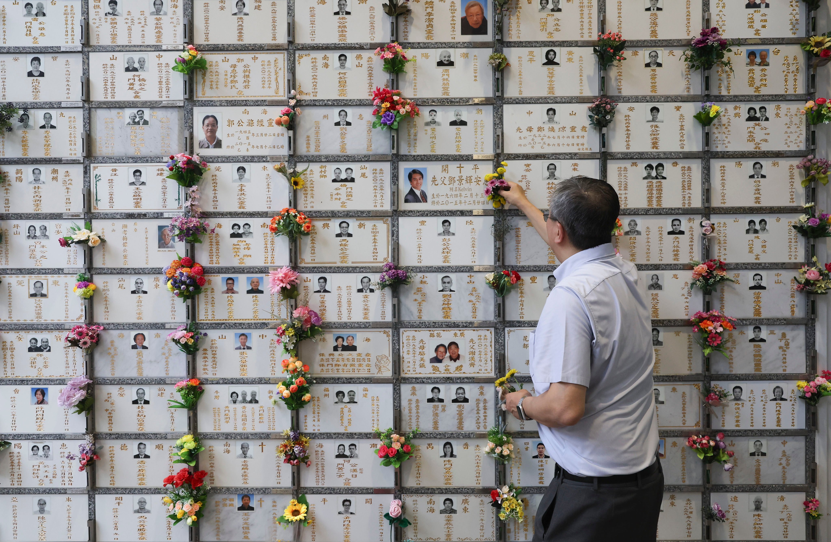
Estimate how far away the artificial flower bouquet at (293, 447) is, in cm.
282.6
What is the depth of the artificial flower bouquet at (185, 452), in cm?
283.8
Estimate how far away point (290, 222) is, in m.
2.832
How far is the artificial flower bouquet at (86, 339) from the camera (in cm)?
287.5
